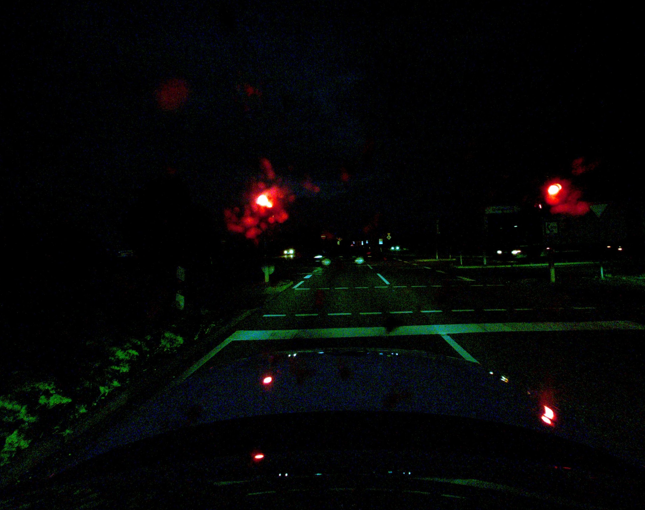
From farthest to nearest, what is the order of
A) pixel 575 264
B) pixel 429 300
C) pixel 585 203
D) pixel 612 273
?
pixel 575 264 → pixel 612 273 → pixel 585 203 → pixel 429 300

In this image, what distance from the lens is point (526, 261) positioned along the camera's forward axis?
62.6 ft

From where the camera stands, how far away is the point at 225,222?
36216 mm

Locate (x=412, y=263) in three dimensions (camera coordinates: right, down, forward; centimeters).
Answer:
(738, 66, 2211)

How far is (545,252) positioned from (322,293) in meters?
21.5

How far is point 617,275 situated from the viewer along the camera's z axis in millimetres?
10658

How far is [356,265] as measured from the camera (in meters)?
21.2

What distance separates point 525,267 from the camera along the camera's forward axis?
1530 cm

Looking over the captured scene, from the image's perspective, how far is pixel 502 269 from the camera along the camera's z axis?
14.7 m

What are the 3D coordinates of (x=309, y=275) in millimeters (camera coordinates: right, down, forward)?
(-677, 1054, 14374)

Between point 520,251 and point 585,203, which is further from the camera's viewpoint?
point 520,251

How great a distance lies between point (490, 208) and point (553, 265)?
479cm

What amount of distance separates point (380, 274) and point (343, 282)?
3.35 m

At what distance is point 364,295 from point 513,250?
64.6ft

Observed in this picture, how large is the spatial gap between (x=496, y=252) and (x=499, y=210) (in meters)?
15.0

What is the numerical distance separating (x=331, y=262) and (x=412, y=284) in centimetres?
1162

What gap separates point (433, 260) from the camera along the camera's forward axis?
962 inches

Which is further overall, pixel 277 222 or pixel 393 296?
pixel 277 222

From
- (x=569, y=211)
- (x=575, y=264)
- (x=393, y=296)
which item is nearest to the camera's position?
(x=393, y=296)

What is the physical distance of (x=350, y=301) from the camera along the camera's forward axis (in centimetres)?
752

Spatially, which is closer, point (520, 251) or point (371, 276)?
point (371, 276)

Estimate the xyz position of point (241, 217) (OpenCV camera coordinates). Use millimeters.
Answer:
(-10495, -4812, 36283)

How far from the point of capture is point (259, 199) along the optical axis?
35.0 feet
